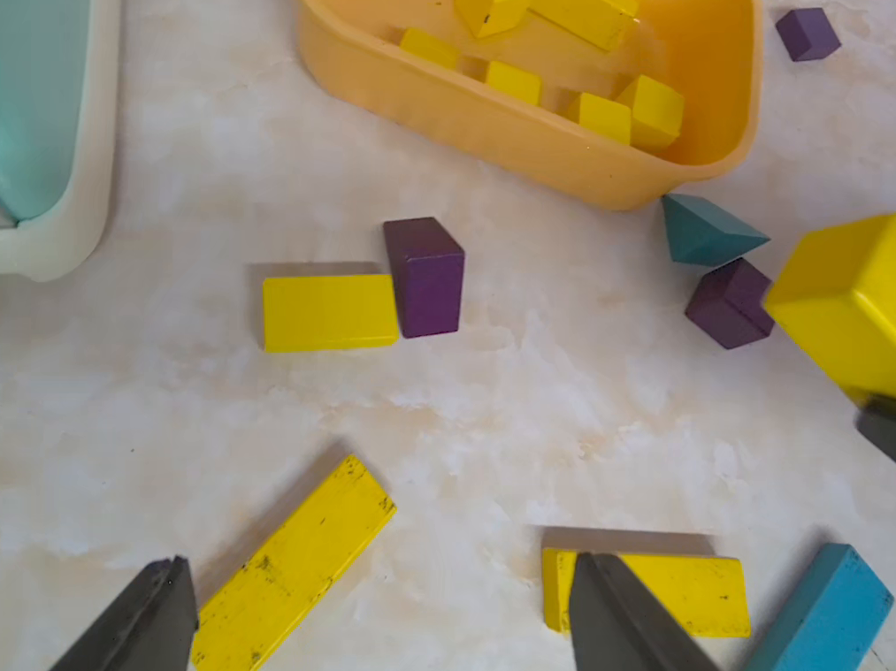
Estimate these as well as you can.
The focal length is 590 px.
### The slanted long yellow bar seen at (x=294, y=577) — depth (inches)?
I'd estimate 9.1 in.

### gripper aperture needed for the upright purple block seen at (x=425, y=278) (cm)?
Somewhere near 3.4 cm.

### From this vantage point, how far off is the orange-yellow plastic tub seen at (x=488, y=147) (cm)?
Roughly 30.5 cm from the viewpoint.

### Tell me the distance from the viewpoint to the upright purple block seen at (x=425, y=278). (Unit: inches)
The upright purple block seen at (x=425, y=278) sits about 10.8 in away.

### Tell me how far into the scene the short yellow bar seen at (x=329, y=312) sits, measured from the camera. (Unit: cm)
Roughly 26.8 cm from the viewpoint.

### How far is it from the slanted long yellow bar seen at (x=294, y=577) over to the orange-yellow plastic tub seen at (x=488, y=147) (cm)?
About 20.6 cm apart.

